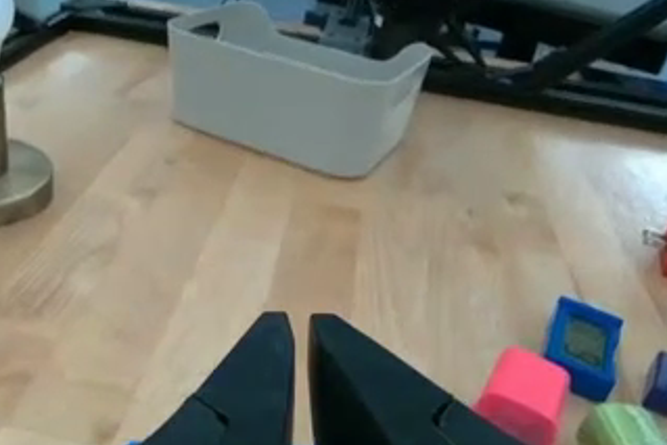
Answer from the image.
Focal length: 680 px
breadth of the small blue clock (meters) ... 0.034
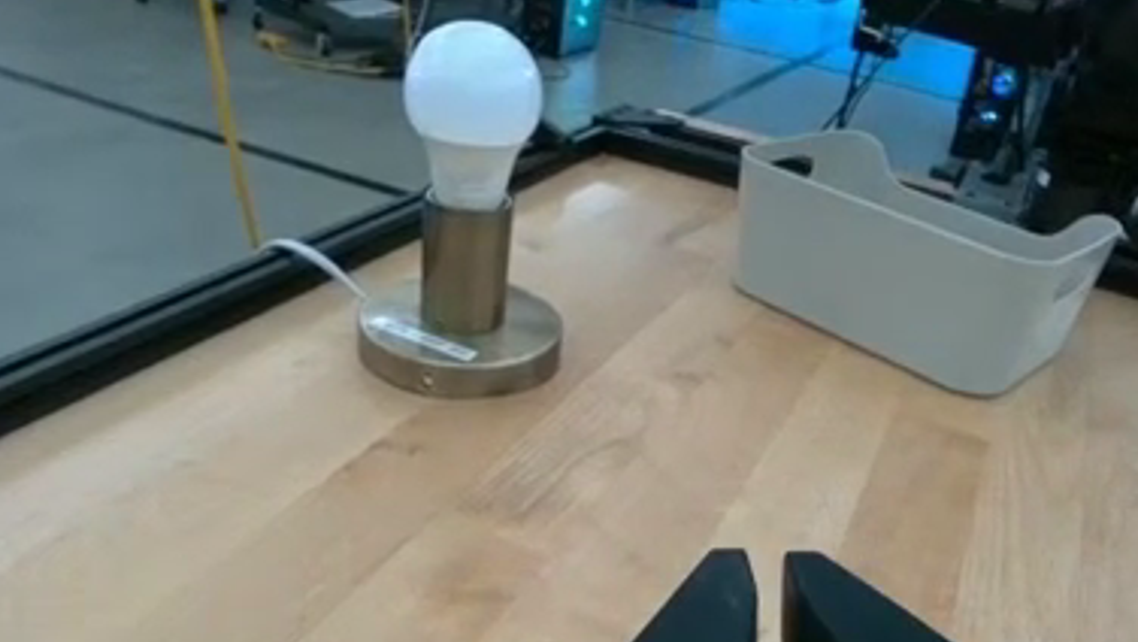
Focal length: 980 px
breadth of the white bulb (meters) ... 0.055
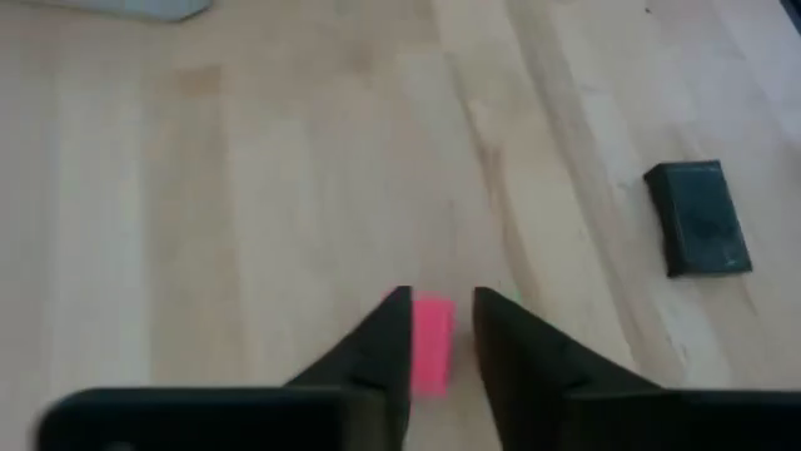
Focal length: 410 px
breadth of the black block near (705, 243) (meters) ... 0.036
